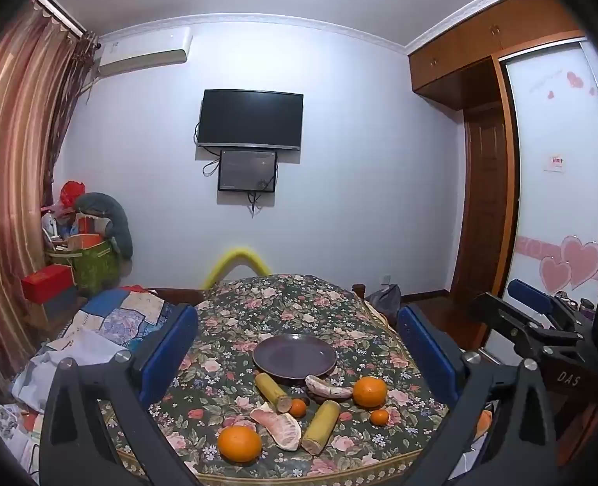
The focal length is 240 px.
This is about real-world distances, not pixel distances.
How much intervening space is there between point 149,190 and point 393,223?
198.5cm

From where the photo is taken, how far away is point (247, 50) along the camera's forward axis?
4.635 feet

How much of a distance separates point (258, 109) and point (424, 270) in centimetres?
209.1

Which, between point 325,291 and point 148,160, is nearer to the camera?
point 325,291

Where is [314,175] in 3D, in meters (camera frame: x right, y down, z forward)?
(0.116, -0.500, 1.737)

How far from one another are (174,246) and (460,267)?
2643 millimetres

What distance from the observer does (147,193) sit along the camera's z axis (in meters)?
1.491

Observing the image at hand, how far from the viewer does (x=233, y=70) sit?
1433 mm

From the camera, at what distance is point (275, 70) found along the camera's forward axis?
1.501m

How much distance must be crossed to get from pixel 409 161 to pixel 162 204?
2047mm

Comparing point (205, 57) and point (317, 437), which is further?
point (205, 57)

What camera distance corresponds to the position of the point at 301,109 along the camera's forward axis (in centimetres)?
155.3

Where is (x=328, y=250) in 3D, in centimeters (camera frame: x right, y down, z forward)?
(23.3, 6.3, 188.3)

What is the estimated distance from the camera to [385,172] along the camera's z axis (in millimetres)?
1853

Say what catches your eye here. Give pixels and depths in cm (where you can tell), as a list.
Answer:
- wardrobe (545, 200)
- dark purple plate (295, 355): 54.1 cm
- cluttered bed (103, 329): 67.1 cm
- floral tablecloth (290, 302): 84.2 cm

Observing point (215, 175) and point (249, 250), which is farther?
point (249, 250)

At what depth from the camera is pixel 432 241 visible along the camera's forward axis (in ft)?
6.925

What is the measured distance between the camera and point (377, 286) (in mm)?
2065
